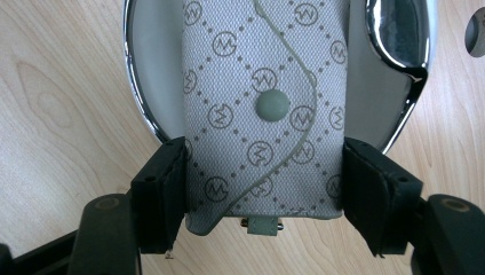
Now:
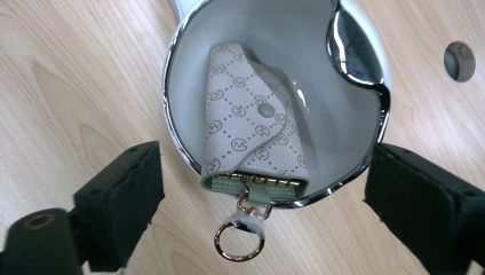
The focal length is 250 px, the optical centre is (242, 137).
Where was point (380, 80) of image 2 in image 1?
[422, 63]
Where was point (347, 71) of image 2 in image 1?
[385, 45]
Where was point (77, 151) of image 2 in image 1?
[15, 96]
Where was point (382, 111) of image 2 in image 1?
[407, 101]
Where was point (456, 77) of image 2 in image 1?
[471, 49]
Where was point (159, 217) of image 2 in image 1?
[125, 179]
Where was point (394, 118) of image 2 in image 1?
hidden
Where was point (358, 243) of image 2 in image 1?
hidden
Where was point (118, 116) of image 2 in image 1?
[70, 55]
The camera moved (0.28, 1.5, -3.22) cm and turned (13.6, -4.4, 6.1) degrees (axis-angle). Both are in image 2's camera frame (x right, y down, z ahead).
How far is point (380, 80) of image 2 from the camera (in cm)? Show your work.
Match in image 1: (422, 63)
Lens distortion: small
With the camera's turn undone = (422, 63) rotated by (-13.6, 4.4, -6.1) degrees = (437, 102)
Shift in x = 437 − 380 = 57 px
Pixels from centre = 437 − 242 = 195 px
Depth = (focal length × move right − pixels from centre × move ahead) / shift = (250 × 0.28 − 195 × (-3.22)) / 57 = (70 − (-627.9)) / 57 = 697.9 / 57 = 12.2 cm
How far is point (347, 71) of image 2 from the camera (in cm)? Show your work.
Match in image 1: (385, 45)
Lens distortion: small
With the camera's turn undone = (385, 45) rotated by (-13.6, 4.4, -6.1) degrees = (394, 90)
Shift in x = 394 − 347 = 47 px
Pixels from centre = 394 − 242 = 152 px
Depth = (focal length × move right − pixels from centre × move ahead) / shift = (250 × 0.28 − 152 × (-3.22)) / 47 = (70 − (-489.44)) / 47 = 559.44 / 47 = 11.9 cm
